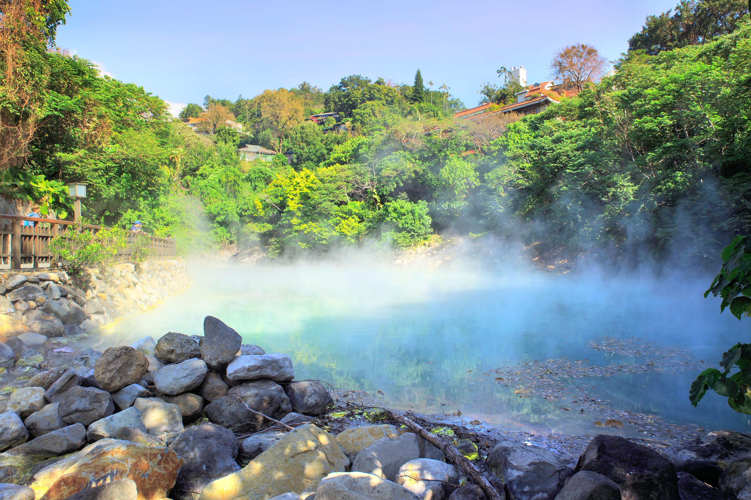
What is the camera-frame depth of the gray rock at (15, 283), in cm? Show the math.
Edge pixels: (4, 286), (26, 276)
Physical size parallel to the image plane ≈ 37.7 cm
Size in pixels = sqrt((26 - 4)^2 + (286 - 276)^2) = 24 px
Focal length ≈ 450 px
Distance = focal length * physical size / size in pixels = 450 * 37.7 / 24 = 706.9 cm
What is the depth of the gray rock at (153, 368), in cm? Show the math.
Edge pixels: (153, 355), (148, 385)
Physical size parallel to the image plane ≈ 33.0 cm
Size in pixels = sqrt((153 - 148)^2 + (385 - 355)^2) = 30 px
Distance = focal length * physical size / size in pixels = 450 * 33.0 / 30 = 495.0 cm
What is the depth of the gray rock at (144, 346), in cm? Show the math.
Edge pixels: (130, 344), (156, 344)
Physical size parallel to the image plane ≈ 29.7 cm
Size in pixels = 156 - 130 = 26 px
Distance = focal length * physical size / size in pixels = 450 * 29.7 / 26 = 514.0 cm
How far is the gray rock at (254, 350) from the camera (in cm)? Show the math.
Edge pixels: (240, 350), (264, 351)
Physical size parallel to the image plane ≈ 30.6 cm
Size in pixels = sqrt((264 - 240)^2 + (351 - 350)^2) = 24 px
Distance = focal length * physical size / size in pixels = 450 * 30.6 / 24 = 573.8 cm
